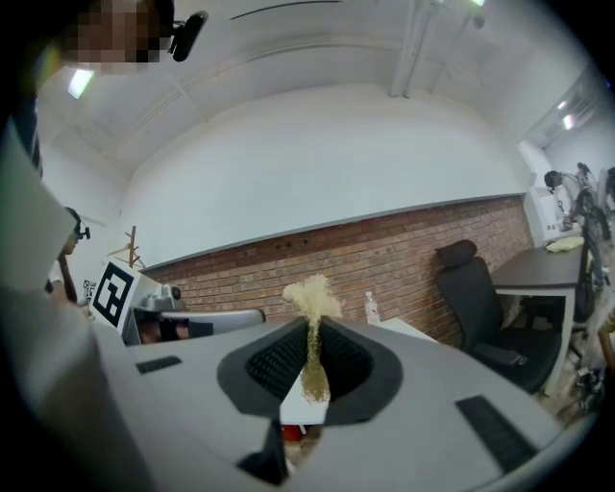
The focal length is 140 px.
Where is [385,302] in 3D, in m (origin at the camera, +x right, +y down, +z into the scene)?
(0.474, 0.367, 0.843)

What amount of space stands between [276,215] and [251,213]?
17.1cm

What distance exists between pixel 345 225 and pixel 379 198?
0.279m

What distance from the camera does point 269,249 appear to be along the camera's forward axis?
0.980m

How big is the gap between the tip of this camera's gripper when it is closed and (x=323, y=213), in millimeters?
777

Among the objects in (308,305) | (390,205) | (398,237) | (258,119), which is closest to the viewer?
(308,305)

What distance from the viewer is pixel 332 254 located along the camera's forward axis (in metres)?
0.936

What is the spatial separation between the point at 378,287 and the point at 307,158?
0.994 m

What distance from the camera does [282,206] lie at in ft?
2.843

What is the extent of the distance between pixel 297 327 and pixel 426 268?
1.114 meters

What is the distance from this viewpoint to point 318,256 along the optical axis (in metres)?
0.941

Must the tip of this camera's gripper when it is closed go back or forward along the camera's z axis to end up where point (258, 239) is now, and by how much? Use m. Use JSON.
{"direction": "forward", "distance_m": 0.778}

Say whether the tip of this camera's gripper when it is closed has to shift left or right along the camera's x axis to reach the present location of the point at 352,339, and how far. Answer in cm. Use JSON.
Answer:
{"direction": "right", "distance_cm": 2.9}

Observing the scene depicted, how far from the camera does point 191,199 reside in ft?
3.024

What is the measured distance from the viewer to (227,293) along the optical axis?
0.945m

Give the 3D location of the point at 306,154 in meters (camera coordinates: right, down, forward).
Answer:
(-0.043, -0.648, 0.930)

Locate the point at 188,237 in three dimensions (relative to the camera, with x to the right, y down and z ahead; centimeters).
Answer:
(-90.9, -5.6, 88.0)

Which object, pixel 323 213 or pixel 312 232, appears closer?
pixel 323 213

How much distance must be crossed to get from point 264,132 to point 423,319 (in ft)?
6.094

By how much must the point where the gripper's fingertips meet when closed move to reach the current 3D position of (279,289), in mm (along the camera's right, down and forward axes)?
(-211, 240, 814)

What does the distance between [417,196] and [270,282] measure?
1144mm

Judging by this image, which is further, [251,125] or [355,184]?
[251,125]

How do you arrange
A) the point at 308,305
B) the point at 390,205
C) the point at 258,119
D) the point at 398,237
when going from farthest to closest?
the point at 258,119 → the point at 398,237 → the point at 390,205 → the point at 308,305

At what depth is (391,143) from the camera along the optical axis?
3.006 ft

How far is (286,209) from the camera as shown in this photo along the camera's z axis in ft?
2.828

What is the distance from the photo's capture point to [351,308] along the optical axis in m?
0.856

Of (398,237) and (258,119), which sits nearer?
(398,237)
